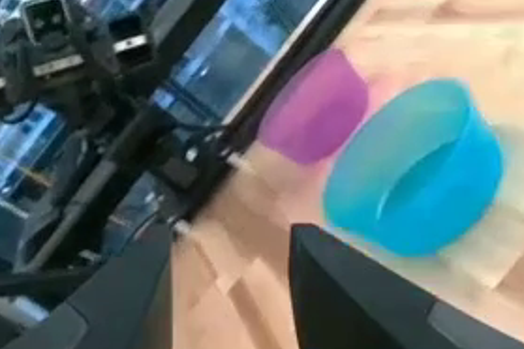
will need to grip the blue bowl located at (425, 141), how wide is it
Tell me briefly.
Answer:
0.113 m wide.
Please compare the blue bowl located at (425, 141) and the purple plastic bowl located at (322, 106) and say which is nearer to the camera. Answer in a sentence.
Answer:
The blue bowl is nearer the lens.
